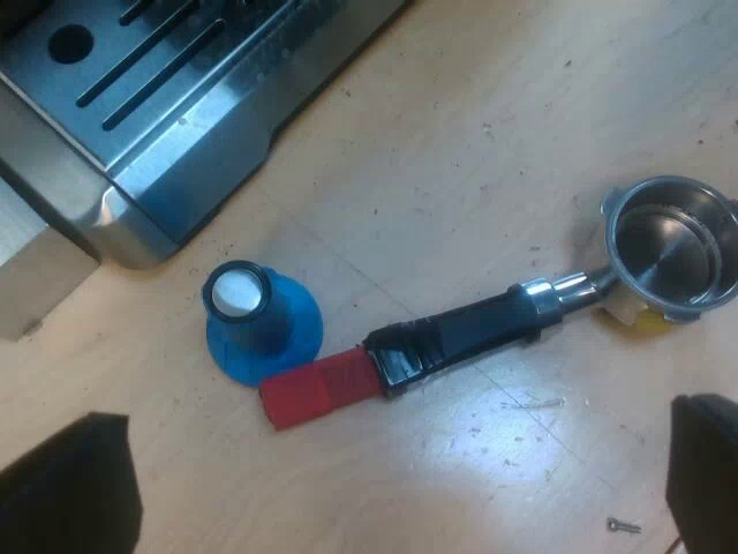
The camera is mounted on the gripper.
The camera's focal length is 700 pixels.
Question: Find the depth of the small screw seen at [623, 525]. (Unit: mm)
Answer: ~290 mm

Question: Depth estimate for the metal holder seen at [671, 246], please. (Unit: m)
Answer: ~0.300 m

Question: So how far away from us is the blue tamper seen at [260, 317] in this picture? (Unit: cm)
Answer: ~24.8 cm

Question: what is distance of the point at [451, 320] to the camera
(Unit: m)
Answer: ~0.286 m

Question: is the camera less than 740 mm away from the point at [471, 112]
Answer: Yes

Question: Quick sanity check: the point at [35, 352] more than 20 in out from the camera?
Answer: No

